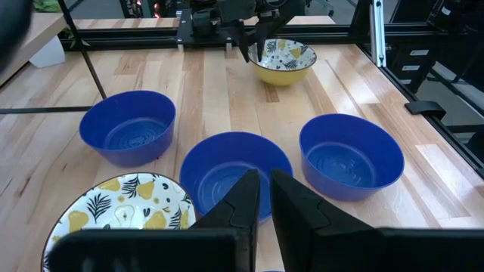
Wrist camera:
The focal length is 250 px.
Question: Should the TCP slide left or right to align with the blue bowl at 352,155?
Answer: right

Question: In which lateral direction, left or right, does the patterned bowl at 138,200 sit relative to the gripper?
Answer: left

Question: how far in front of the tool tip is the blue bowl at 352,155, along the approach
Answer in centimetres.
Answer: 22.4

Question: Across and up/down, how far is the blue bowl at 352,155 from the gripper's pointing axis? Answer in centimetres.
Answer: right by 14.4 and down by 8.6

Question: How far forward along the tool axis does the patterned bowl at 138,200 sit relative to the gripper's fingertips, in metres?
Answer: 0.127

